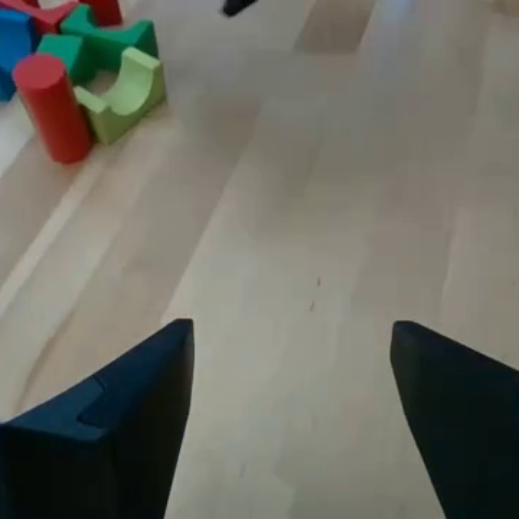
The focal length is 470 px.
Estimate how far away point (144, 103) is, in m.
0.316
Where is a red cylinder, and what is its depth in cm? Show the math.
Pixel: (41, 74)
Endpoints: (32, 54), (73, 162)
Apparent size = √((73 - 32)² + (162 - 54)²) = 116 px
Real size ≈ 6.6 cm
Depth = focal length · real size / apparent size = 470 · 6.6 / 116 = 26.7 cm
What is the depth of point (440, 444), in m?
0.085
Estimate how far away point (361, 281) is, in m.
0.261
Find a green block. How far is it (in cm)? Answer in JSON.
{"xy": [114, 110], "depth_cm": 30.7}
